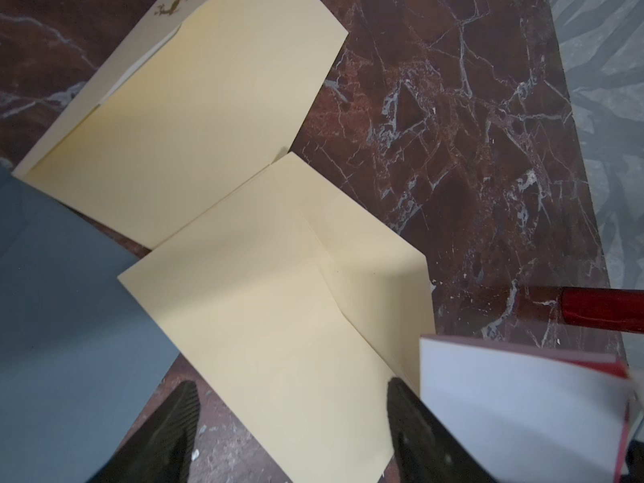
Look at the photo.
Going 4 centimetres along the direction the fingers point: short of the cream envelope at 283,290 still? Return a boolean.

True

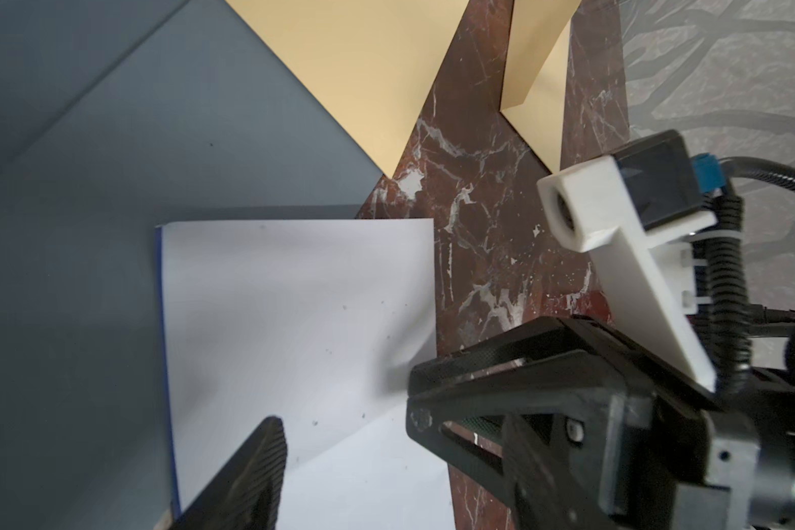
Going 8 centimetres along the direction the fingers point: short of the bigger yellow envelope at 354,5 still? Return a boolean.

True

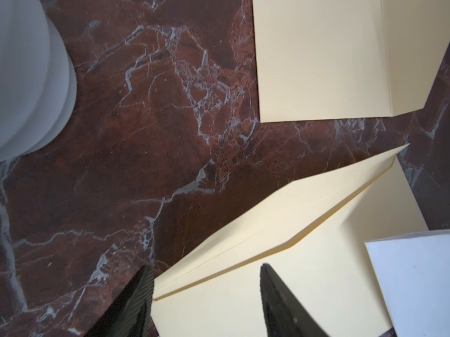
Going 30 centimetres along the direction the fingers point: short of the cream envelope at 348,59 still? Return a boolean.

False

